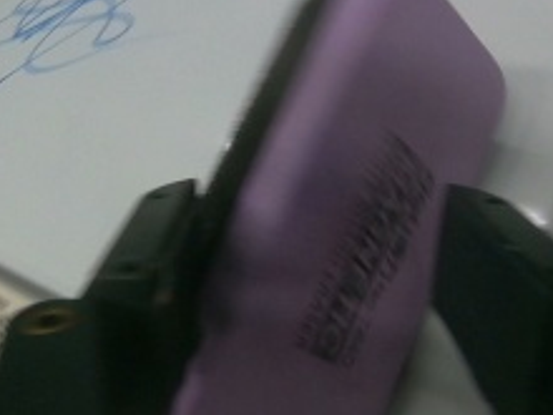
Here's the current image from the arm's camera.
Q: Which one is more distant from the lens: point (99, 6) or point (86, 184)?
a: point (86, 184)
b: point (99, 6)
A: b
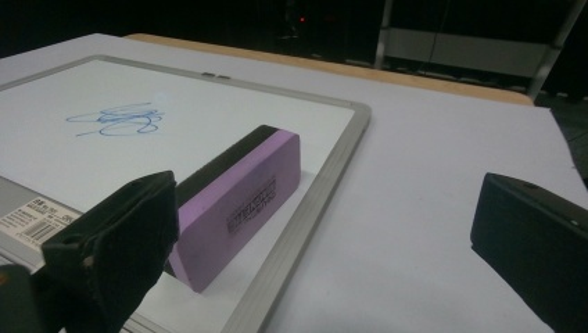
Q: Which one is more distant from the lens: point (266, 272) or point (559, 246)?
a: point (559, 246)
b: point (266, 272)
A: b
